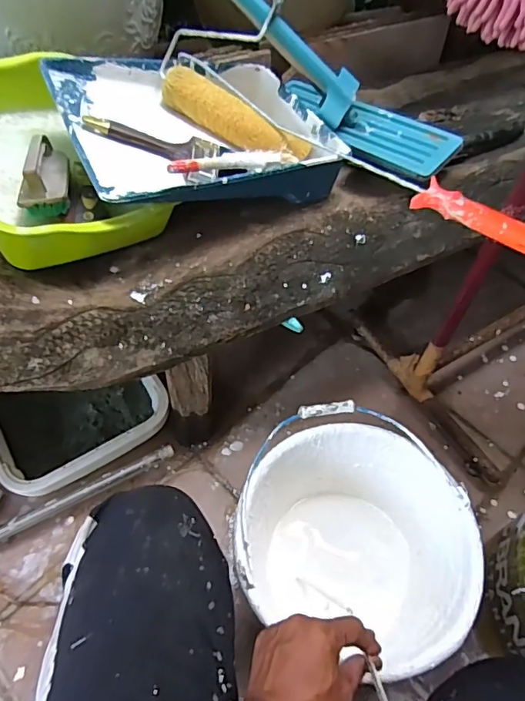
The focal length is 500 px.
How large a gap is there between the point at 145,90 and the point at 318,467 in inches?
23.80

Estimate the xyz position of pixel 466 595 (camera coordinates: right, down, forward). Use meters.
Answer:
(0.237, 0.283, 0.575)

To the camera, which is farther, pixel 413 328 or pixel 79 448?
pixel 413 328

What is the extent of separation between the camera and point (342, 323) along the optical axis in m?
1.02

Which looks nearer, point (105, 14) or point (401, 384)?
point (105, 14)

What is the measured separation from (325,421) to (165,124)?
1.535ft

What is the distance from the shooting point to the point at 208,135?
707 millimetres

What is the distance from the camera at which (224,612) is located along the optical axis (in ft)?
1.71

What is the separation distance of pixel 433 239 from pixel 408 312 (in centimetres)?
33.2

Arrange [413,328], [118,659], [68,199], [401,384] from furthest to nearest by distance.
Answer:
[413,328]
[401,384]
[68,199]
[118,659]

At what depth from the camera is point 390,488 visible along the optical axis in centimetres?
71.6

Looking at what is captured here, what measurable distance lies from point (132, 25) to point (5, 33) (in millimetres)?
187

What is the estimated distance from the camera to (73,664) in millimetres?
444

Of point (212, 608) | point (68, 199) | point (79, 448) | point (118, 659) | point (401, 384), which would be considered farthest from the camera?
point (401, 384)

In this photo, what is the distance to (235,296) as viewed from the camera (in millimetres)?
667

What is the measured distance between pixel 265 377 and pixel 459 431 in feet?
1.17

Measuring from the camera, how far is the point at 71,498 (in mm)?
765

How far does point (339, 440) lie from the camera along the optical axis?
2.253 feet

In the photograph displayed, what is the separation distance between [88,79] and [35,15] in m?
0.14

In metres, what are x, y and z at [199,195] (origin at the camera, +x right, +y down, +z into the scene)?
(-0.076, -0.187, 0.597)

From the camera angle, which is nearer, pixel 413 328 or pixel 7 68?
pixel 7 68

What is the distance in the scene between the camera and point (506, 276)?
1.11m

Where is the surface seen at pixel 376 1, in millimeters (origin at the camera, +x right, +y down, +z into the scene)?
(334, -1024, 1457)
